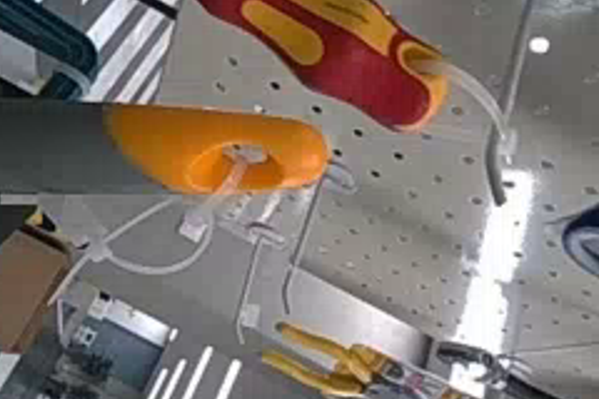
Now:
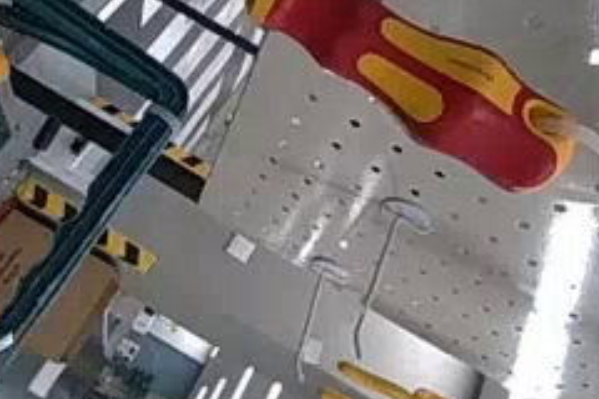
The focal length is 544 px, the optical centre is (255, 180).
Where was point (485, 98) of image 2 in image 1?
[361, 40]
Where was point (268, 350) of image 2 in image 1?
[225, 328]
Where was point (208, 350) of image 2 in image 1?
[167, 333]
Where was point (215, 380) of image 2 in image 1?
[175, 362]
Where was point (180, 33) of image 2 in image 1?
[124, 12]
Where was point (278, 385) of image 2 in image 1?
[237, 362]
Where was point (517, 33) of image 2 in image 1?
out of view
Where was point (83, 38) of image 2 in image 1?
out of view
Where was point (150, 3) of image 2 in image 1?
out of view
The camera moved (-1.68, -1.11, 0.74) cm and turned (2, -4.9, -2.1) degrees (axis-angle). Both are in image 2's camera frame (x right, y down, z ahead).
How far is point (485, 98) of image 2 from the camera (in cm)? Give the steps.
Match in image 1: (361, 40)
Lens distortion: small
With the camera's turn undone = (361, 40) rotated by (-2, 4.9, 2.1) degrees = (414, 62)
Shift in x = 414 - 485 = -71 px
Pixels from centre = 414 - 255 = 159 px
Depth = (focal length * move right - pixels from centre * move ahead) / shift = (544 * (-1.68) - 159 * 0.74) / (-71) = (-913.92 - 117.66) / (-71) = -1031.58 / (-71) = 14.5 cm
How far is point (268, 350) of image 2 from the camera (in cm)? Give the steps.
Match in image 1: (225, 328)
Lens distortion: small
With the camera's turn undone = (225, 328) rotated by (-2, 4.9, 2.1) degrees = (266, 348)
Shift in x = 266 - 268 = -2 px, too small to triangulate
Estimated depth: about 411.3 cm
